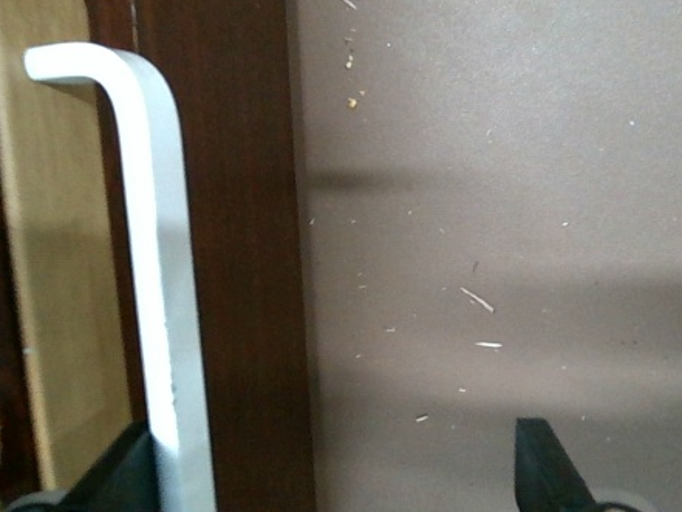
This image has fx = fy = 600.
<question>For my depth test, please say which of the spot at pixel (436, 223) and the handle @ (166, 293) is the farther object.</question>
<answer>spot at pixel (436, 223)</answer>
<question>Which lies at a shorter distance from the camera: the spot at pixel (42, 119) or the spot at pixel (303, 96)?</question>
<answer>spot at pixel (42, 119)</answer>
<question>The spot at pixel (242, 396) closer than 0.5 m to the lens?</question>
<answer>Yep.</answer>
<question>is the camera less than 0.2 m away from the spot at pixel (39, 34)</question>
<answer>Yep.</answer>
